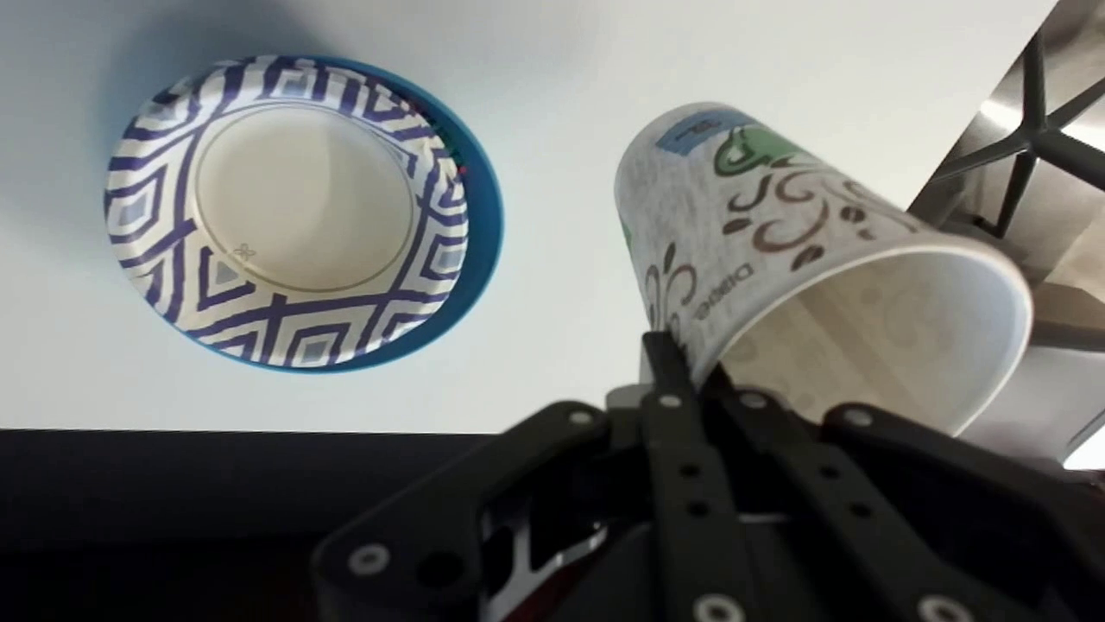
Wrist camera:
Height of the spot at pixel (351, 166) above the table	1.8 inches.
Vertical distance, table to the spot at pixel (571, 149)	0.0 inches.
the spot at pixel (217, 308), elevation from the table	2.7 inches.
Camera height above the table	13.4 inches.
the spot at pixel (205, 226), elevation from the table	1.7 inches.
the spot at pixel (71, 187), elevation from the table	0.0 inches.
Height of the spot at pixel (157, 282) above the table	3.0 inches.
